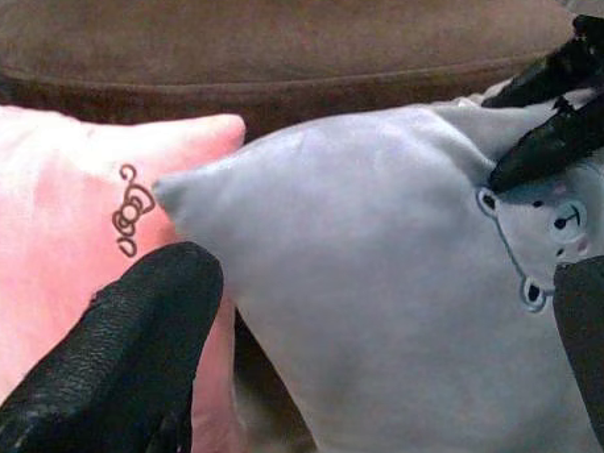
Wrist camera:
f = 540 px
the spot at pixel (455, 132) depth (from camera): 27.6 centimetres
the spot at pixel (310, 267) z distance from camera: 29.5 centimetres
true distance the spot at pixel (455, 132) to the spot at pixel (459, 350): 12.1 centimetres
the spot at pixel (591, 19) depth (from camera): 25.1 centimetres
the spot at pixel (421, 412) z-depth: 31.8 centimetres
